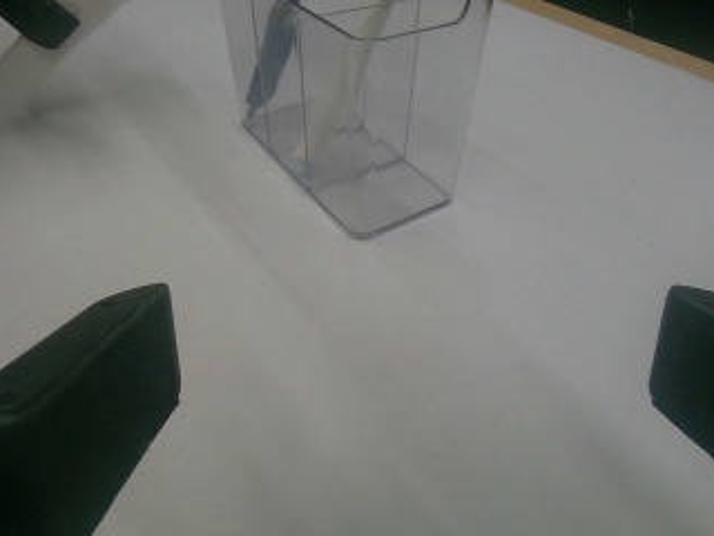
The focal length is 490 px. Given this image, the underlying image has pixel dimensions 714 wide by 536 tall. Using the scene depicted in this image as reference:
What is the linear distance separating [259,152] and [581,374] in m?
0.19

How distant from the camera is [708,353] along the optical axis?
0.243ft

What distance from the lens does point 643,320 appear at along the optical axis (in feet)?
0.62

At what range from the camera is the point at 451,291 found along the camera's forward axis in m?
0.20

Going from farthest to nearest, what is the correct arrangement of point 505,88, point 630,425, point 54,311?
point 505,88, point 54,311, point 630,425

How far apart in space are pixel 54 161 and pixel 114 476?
0.24 metres

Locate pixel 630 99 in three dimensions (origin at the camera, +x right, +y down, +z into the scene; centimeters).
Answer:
(18.4, -11.3, 32.3)

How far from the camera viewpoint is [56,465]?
5.3 cm

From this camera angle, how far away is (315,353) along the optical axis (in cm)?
17.3

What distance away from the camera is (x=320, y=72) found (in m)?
0.18

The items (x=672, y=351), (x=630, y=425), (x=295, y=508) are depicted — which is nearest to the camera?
(x=672, y=351)

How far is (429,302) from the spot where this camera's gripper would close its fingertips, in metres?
0.08

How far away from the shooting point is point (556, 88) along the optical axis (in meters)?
0.33

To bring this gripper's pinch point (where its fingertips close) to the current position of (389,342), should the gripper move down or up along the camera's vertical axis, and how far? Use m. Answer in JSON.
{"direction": "down", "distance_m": 0.021}

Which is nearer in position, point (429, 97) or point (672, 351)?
point (672, 351)

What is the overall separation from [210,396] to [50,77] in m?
0.28

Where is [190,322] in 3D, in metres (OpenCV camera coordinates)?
(-0.062, 0.020, 0.181)

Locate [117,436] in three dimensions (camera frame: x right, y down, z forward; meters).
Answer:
(-0.032, 0.023, 0.065)

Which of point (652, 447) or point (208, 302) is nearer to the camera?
point (652, 447)

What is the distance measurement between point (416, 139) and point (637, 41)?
0.39 m

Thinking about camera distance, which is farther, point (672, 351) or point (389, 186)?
point (389, 186)

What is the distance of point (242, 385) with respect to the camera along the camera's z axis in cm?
16.3

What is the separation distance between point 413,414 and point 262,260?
9.1cm

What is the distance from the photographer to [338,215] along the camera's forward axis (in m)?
0.22

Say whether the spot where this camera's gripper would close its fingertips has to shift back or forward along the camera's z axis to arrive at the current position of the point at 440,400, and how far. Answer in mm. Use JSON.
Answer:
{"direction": "forward", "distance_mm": 49}

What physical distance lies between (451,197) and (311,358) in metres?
0.11

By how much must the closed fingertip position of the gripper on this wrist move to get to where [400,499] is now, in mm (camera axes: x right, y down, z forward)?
(3, 60, 26)
